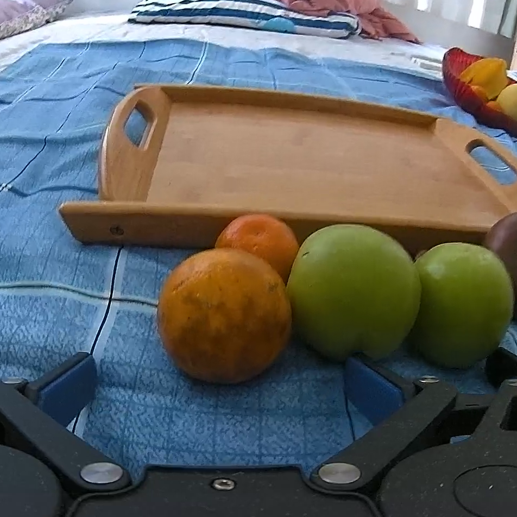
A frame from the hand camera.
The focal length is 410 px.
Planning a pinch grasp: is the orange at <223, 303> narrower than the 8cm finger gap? Yes
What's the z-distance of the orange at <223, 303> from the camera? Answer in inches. Roughly 5.6in from the viewpoint.
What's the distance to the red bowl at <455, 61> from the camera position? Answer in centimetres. Roughly 57.4cm.
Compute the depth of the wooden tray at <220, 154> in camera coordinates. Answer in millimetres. Maybe 310mm.
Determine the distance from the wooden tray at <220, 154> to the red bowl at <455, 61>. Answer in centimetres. ~56.3cm
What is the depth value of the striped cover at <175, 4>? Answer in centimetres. Depth: 106.5cm.
